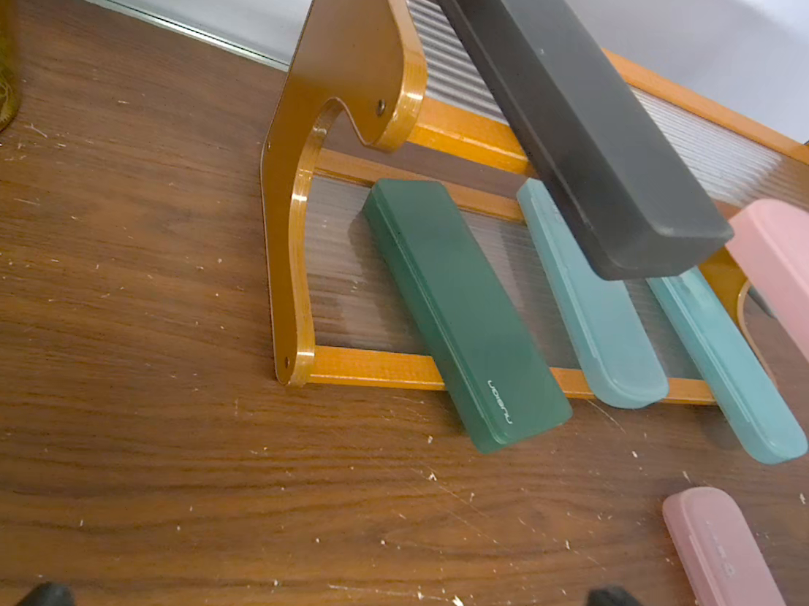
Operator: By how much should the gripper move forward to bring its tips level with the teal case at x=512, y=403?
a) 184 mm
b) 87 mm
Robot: a) 184 mm
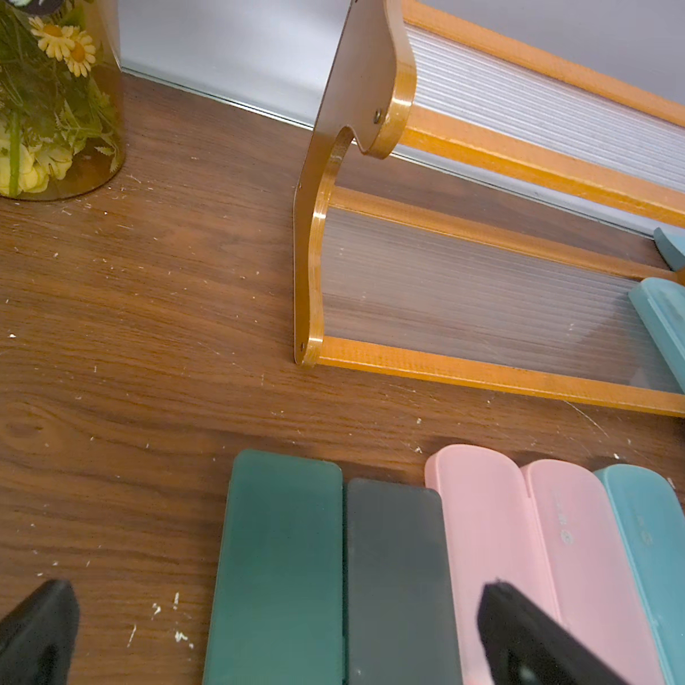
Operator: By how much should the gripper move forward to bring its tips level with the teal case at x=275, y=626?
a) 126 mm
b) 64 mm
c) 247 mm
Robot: b) 64 mm
